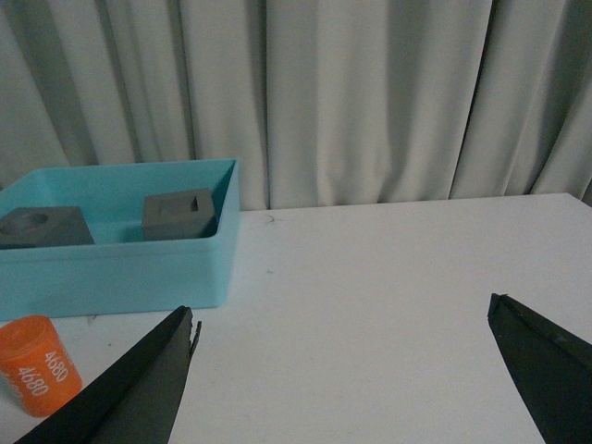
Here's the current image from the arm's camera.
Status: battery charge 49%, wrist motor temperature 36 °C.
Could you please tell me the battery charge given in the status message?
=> 49%
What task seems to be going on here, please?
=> It may be a tabletop pick-and-place task, though nothing is being held at the moment.
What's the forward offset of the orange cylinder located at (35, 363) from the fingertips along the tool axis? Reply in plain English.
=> 0.124 m or so.
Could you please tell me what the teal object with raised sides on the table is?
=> It looks like an open bin or tray.
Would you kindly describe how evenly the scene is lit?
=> Fairly even, soft lighting
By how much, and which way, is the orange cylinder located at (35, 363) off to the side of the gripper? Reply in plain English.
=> I'd say 0.221 m left.
